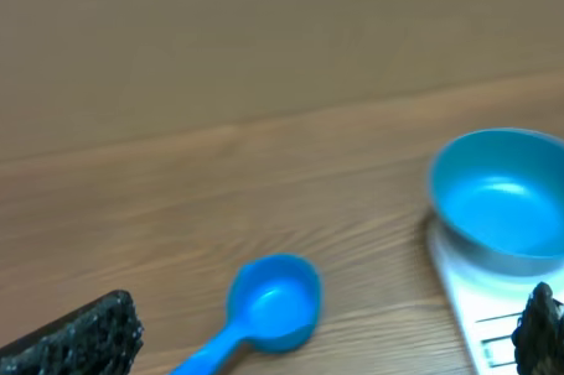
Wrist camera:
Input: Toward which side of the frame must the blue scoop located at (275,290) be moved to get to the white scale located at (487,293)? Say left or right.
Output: right
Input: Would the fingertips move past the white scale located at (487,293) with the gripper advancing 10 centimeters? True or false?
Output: false
